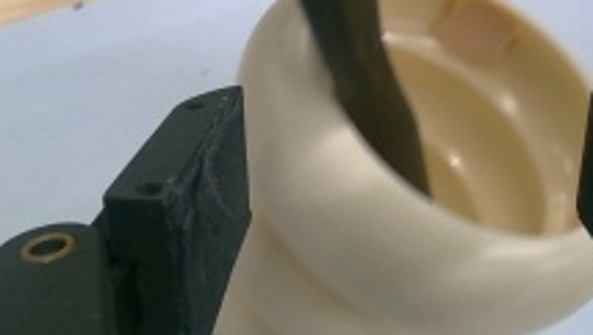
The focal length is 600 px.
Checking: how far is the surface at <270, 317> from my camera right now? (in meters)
0.150 meters

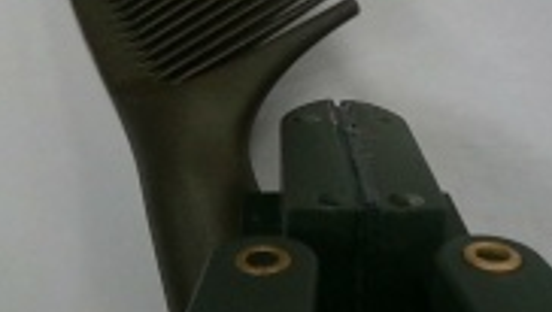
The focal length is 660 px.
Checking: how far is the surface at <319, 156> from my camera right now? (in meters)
0.089 meters

